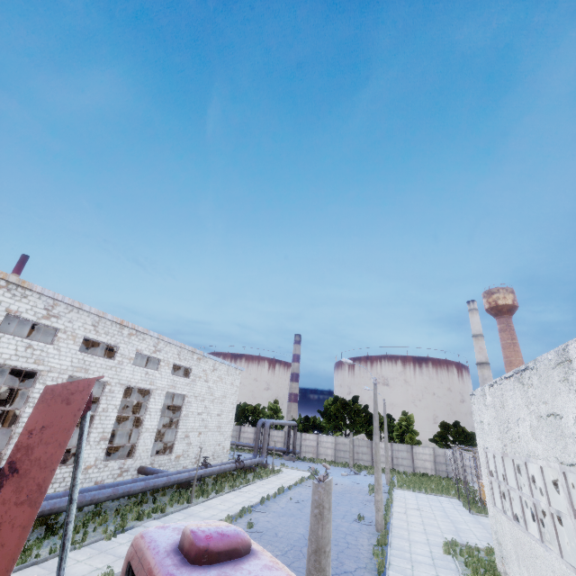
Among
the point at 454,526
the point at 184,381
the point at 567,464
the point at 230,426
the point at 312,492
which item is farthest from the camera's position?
the point at 230,426

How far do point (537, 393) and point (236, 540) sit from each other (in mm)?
9512

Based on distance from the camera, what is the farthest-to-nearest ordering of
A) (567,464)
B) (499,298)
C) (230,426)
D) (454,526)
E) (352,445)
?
(499,298), (352,445), (230,426), (454,526), (567,464)

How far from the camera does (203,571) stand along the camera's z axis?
3697mm

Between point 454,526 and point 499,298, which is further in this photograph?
point 499,298

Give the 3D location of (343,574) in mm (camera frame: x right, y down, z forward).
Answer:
(2303, 11928, 11984)

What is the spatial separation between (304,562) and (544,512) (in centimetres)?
1170

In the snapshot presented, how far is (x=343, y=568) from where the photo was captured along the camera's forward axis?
1251cm

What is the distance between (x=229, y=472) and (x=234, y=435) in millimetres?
24979

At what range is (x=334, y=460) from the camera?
45969 millimetres

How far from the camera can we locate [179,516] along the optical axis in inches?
657

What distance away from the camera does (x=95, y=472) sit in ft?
63.8

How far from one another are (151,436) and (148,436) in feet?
1.11

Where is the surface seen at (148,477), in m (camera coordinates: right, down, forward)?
(-9.44, 12.78, 19.42)

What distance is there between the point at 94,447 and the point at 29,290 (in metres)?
11.2

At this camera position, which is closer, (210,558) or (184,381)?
(210,558)

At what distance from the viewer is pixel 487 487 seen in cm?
1447

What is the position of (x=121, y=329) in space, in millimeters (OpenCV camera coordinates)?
(-12648, 3188, 21938)

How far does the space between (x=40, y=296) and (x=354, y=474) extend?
37.0 meters

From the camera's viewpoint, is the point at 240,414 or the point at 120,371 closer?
the point at 120,371

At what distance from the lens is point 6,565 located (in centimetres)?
218

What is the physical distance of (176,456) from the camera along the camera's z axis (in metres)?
26.6

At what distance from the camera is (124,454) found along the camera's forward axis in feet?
93.8
